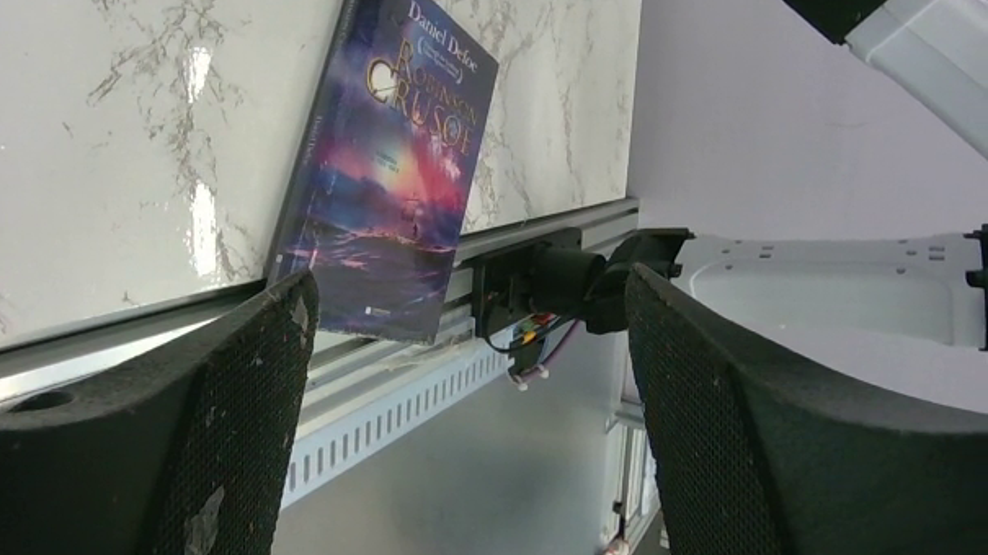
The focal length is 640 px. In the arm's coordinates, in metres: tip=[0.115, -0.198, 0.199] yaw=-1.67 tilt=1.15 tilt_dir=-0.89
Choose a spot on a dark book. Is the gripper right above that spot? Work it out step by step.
Dark book: pixel (373, 213)
Going straight down, the gripper lands at: (55, 204)
Gap right in the picture ≈ 0.163 m
Gap up in the picture ≈ -0.029 m
Picture right, in the arm's axes = (cos(yaw), sin(yaw)) = (cos(-1.67), sin(-1.67)) = (-0.099, -0.995)
Picture up, in the arm's axes = (-sin(yaw), cos(yaw)) = (0.995, -0.099)
Move = gap right × picture right + gap up × picture up = 0.163 × (-0.099, -0.995) + (-0.029) × (0.995, -0.099) = (-0.045, -0.159) m
New position = tip + move = (0.115, -0.198) + (-0.045, -0.159) = (0.070, -0.357) m
Distance to move = √((-0.045)² + (-0.159)²) = 0.165 m
Lined up (within 0.02 m)? 0.165 ≥ 0.02, so no
